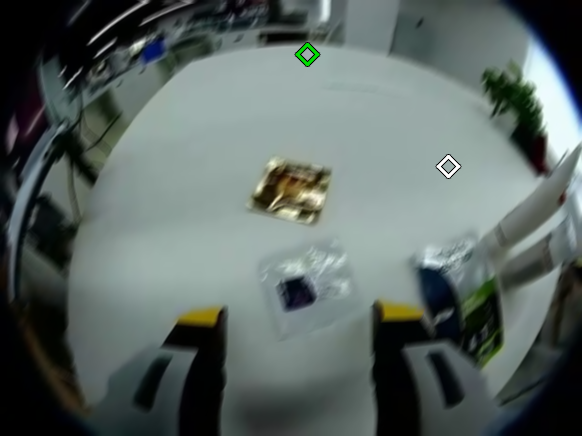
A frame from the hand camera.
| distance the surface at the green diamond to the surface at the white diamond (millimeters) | 559 |
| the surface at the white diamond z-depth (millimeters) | 204 |
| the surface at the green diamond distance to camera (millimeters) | 463 |
